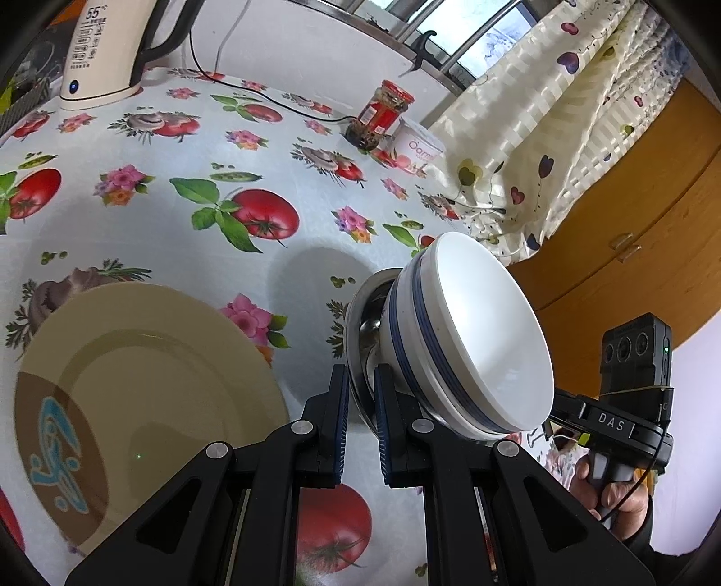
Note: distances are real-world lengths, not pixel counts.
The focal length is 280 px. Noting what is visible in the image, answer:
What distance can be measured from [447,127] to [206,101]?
54.4 centimetres

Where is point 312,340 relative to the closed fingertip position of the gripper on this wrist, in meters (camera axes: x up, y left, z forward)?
(0.008, 0.033, 0.065)

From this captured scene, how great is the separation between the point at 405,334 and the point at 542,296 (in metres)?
1.049

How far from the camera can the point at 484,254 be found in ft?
0.496

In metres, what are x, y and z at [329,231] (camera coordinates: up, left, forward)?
(0.071, 0.029, 0.270)

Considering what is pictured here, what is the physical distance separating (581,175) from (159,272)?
44.41 inches

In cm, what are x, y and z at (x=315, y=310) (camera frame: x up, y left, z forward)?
(-0.6, 3.3, 21.1)

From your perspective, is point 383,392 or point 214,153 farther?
point 214,153

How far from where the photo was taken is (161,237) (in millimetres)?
162

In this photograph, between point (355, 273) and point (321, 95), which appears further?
point (321, 95)

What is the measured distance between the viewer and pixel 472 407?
0.315 feet

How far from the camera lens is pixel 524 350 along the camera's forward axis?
14.9cm

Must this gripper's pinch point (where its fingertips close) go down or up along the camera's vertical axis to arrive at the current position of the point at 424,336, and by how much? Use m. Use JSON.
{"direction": "up", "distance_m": 0.022}

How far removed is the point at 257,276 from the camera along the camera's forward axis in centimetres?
19.6

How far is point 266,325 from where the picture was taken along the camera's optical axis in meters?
0.181

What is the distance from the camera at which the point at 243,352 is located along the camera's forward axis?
0.132 metres

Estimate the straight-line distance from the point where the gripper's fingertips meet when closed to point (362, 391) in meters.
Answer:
0.012

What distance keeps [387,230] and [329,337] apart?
180mm

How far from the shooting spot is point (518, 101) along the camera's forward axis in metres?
0.437

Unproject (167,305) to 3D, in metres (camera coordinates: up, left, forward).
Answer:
(-0.001, 0.098, 0.118)

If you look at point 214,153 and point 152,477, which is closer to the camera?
point 152,477

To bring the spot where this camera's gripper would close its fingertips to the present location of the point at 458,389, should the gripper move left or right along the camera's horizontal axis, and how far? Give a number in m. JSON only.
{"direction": "right", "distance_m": 0.037}

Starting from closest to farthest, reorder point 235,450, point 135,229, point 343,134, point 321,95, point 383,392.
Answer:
point 235,450
point 383,392
point 135,229
point 343,134
point 321,95

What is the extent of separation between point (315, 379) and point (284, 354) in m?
0.027

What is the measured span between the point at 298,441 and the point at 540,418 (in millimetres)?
112

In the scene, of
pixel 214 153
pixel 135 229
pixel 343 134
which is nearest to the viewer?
pixel 135 229

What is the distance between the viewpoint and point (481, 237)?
655 mm
